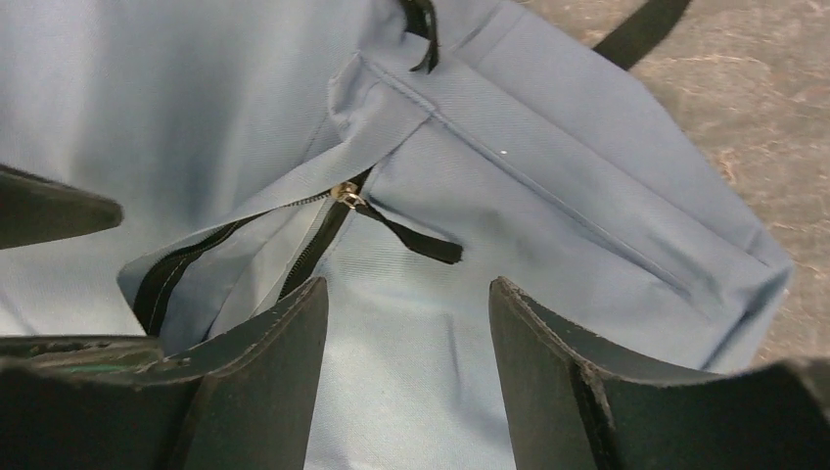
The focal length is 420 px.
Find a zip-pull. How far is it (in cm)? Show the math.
Position in the image: (441, 250)
Edge pixels: (333, 188), (458, 261)
Size in the image = sqrt((458 - 333)**2 + (261 - 188)**2) = 145 px
True size ~ 6.4 cm
Distance from the camera = focal length * true size / size in the image = 420 * 6.4 / 145 = 18.5 cm
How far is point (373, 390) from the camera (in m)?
0.215
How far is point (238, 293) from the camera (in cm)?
22.3
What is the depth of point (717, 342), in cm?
19.9
